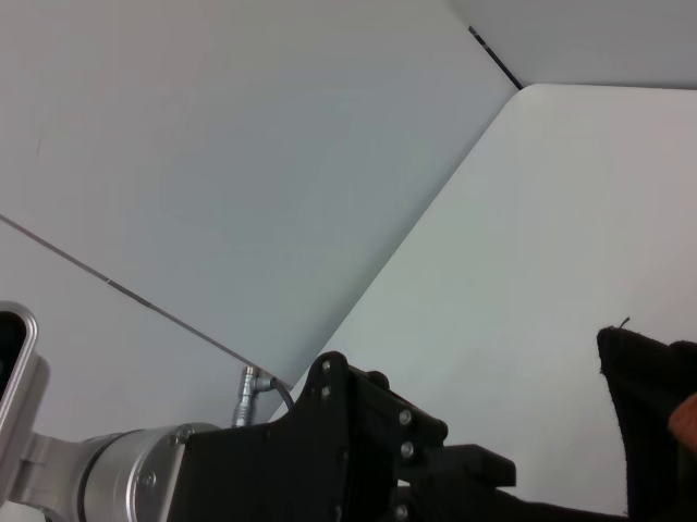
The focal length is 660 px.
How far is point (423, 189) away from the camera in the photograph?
69.2 cm

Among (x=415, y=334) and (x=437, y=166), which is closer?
(x=415, y=334)

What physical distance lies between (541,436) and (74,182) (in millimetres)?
414

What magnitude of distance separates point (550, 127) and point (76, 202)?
1.383 ft

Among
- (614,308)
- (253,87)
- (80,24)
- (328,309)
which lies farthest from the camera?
(328,309)

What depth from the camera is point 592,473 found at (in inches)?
15.25

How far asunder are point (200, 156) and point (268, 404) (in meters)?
0.263

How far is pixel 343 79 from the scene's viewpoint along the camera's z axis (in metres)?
0.627

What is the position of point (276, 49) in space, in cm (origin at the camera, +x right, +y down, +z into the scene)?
(-7.1, -19.1, 59.3)

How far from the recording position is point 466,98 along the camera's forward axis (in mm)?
685

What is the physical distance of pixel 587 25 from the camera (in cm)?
53.4

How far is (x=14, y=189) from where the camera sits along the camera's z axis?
0.533 m

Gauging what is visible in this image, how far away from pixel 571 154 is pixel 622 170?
62 mm

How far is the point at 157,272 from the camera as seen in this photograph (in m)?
0.600

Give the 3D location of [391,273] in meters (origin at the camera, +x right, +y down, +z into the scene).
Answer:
(0.036, 0.011, 0.659)

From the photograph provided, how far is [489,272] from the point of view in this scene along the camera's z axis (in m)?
0.553

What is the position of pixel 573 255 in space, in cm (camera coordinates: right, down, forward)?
(16.3, -0.6, 49.6)

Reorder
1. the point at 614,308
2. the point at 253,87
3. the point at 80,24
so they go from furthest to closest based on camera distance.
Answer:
the point at 253,87
the point at 80,24
the point at 614,308

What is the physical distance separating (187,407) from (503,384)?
1.066ft

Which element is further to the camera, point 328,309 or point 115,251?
point 328,309

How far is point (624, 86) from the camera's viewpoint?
1.889 ft

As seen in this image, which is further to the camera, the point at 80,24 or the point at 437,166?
the point at 437,166

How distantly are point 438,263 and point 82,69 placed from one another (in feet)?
1.126
